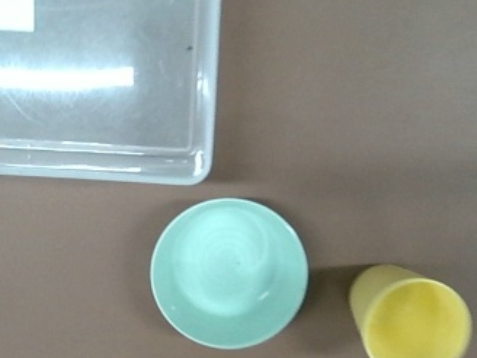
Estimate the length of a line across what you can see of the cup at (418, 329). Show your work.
Physical size ~ 9.1 cm
Edge pixels: (348, 303), (465, 347)
Apparent size = sqrt((465 - 348)**2 + (347 - 303)**2) = 125 px
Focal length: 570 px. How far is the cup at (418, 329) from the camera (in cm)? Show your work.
Distance = focal length * physical size / apparent size = 570 * 9.1 / 125 = 41.5 cm
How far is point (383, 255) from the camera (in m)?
0.473
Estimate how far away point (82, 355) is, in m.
0.492
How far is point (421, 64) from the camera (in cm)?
43.7
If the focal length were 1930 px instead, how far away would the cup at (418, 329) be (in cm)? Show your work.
Distance = focal length * physical size / apparent size = 1930 * 9.1 / 125 = 140.5 cm
